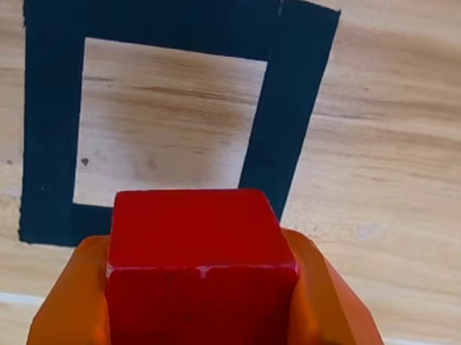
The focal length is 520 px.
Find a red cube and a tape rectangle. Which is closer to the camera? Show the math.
Red cube: at (199, 264), depth: about 10.8 cm
Tape rectangle: at (50, 99), depth: about 18.3 cm
Comparison: 10.8 < 18.3
Closer: red cube
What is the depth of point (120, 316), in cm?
11.3
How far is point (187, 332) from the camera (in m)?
0.115
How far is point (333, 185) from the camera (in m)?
0.197
